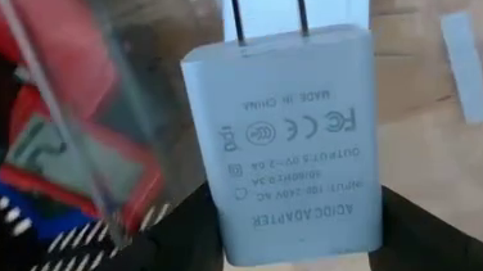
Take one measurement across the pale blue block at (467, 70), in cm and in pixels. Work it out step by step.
Physical size ≈ 4.2 cm
Edges: (453, 13), (481, 122)
Apparent size = √((481 - 453)² + (122 - 13)²) = 113 px
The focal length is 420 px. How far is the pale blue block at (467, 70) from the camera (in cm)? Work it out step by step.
Depth = focal length × physical size / apparent size = 420 × 4.2 / 113 = 15.6 cm
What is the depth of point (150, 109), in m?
0.169
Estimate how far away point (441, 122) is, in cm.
15.8
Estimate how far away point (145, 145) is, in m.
0.165
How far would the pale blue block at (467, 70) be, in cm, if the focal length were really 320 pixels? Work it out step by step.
Depth = focal length × physical size / apparent size = 320 × 4.2 / 113 = 11.9 cm
